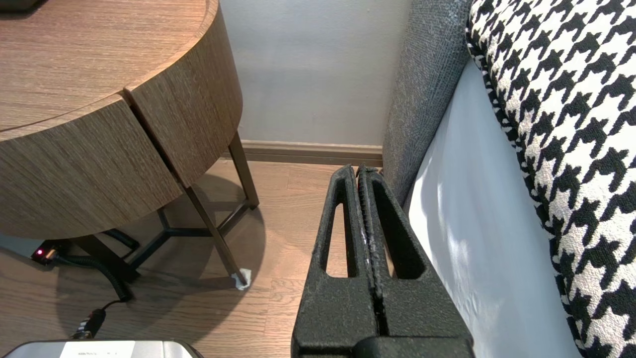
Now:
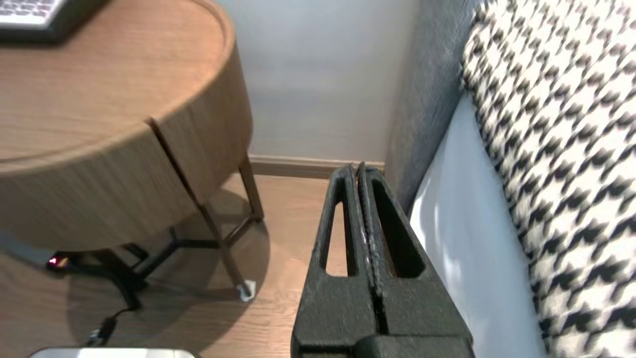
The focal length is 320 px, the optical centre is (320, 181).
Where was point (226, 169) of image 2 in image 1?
[215, 150]
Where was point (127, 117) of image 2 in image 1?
[100, 89]
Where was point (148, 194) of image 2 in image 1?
[126, 175]
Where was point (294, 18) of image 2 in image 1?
out of view
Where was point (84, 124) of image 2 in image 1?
[50, 97]
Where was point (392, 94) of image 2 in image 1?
[390, 73]
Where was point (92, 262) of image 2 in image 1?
[80, 253]
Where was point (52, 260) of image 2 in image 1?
[39, 252]
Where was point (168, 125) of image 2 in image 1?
[144, 96]
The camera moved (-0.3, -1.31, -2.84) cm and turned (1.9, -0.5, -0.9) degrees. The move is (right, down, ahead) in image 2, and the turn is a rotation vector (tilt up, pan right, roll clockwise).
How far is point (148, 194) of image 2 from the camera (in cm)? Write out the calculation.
Match in image 1: (126, 175)
Lens distortion: small
Corrected for the turn = (126, 175) rotated by (-1.9, 0.5, 0.9) degrees = (130, 183)
Disparity in x = 130 - 148 = -18 px
Pixels from centre = 130 - 320 = -190 px
Depth = (focal length · move right - pixels from centre · move ahead) / disparity = (320 · (-0.3) - (-190) · (-2.84)) / (-18) = (-96 - 539.6) / (-18) = -635.6 / (-18) = 35.3 cm
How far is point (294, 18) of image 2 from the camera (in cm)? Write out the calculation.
Match in image 1: out of view, so can't triangulate
Depth by eye ≈ 62.5 cm
